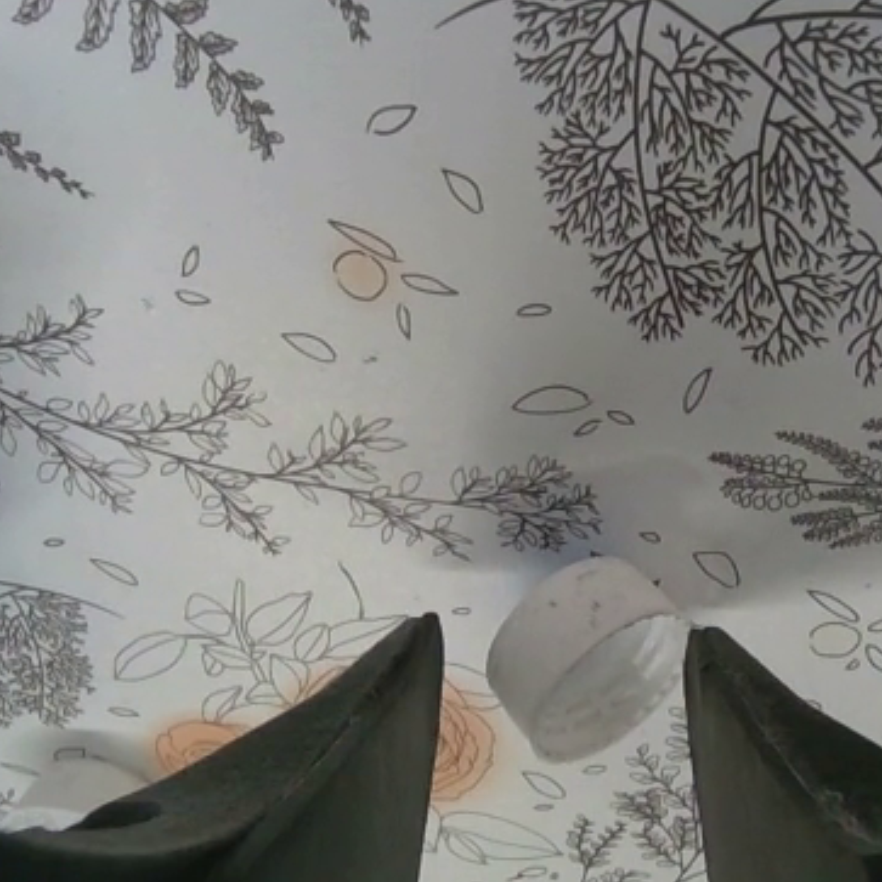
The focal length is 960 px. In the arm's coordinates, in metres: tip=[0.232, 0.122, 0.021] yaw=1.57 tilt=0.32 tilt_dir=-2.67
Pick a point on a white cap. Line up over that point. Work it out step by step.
White cap: at (589, 649)
Where the gripper would land: (559, 641)
Error right in the picture ≈ 0.006 m
Error up in the picture ≈ 0.005 m
Picture right, in the arm's axes = (cos(yaw), sin(yaw)) = (cos(1.57), sin(1.57)) = (0.001, 1.000)
Picture up, in the arm's axes = (-sin(yaw), cos(yaw)) = (-1.000, 0.001)
Move = error right * picture right + error up * picture up = 0.006 * (0.001, 1.000) + 0.005 * (-1.000, 0.001) = (-0.005, 0.006) m
New position = tip + move = (0.232, 0.122) + (-0.005, 0.006) = (0.227, 0.128) m
Distance to move = sqrt((-0.005)^2 + 0.006^2) = 0.008 m
Lined up before moving (within 0.02 m)? 0.008 < 0.02, so yes
